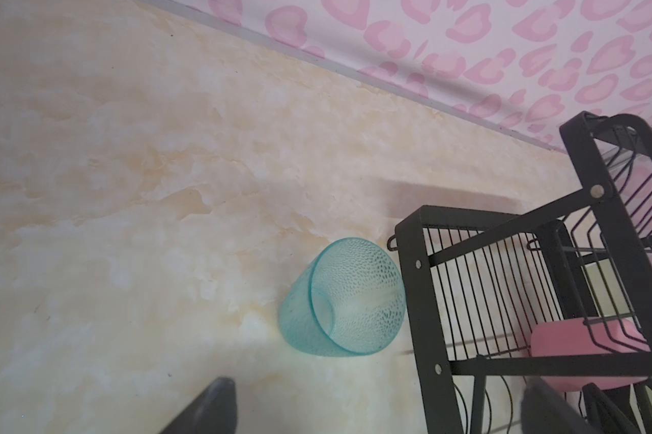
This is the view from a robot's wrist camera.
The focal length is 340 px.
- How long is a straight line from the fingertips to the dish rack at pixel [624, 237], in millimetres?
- Estimated at 191 mm.
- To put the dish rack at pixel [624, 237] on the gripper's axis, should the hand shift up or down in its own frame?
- You'd move down.
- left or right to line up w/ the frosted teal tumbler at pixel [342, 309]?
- Left, judging by the image.
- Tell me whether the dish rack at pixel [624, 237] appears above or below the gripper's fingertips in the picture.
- In the picture, the dish rack at pixel [624, 237] is above the gripper's fingertips.
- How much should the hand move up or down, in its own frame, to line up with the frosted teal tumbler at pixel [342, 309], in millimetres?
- The gripper should go 153 mm down.
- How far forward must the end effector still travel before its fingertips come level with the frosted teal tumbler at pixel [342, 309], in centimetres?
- That'd be 19.8 cm.
